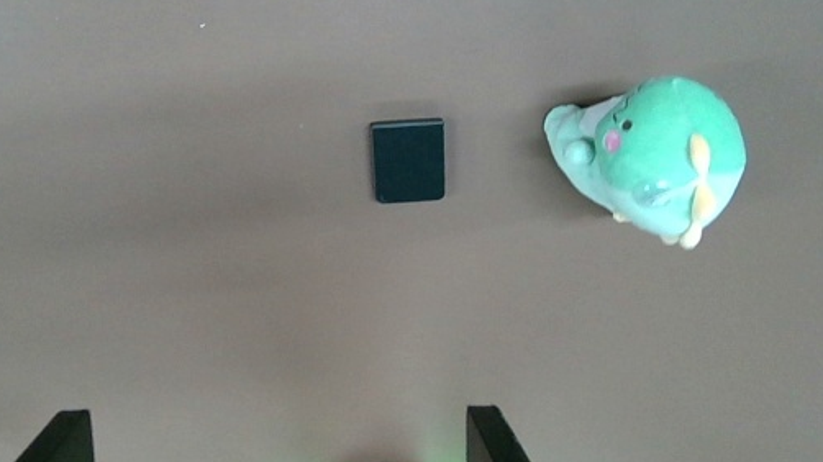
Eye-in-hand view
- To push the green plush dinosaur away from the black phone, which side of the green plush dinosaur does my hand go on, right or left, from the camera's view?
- Left
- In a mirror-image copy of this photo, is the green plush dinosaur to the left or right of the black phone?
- Left
